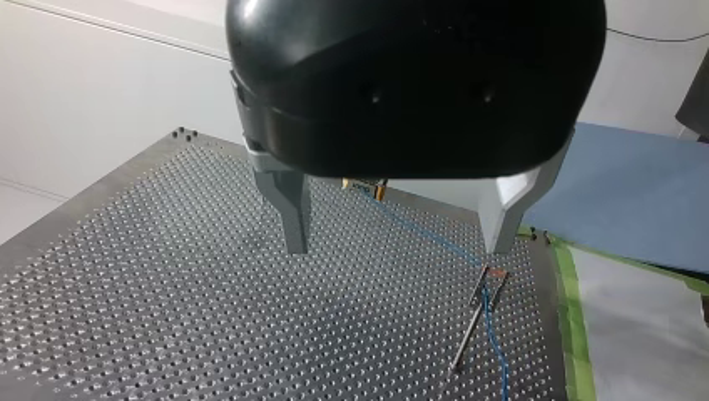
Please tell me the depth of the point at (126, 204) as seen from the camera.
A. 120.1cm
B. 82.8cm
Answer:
B.
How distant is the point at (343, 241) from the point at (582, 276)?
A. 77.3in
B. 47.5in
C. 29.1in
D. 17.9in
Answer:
D.
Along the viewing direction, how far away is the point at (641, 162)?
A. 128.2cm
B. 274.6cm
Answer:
A.
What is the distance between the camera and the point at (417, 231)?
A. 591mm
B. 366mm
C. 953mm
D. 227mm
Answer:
C.
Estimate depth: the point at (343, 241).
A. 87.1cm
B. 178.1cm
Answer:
A.
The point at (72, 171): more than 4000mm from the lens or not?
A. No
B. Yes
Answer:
A.
